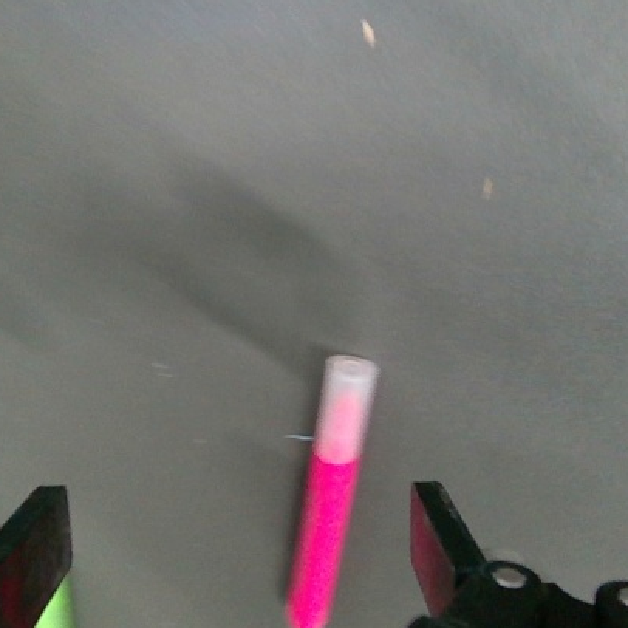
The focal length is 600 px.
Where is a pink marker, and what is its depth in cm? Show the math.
Pixel: (348, 376)
Edges: (306, 493), (351, 501)
Size in the image = √((351 − 306)² + (501 − 493)²) = 46 px
Real size ≈ 1.6 cm
Depth = focal length × real size / size in the image = 600 × 1.6 / 46 = 20.9 cm
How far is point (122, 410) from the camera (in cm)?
22.4
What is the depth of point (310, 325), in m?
0.195
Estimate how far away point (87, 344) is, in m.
0.214
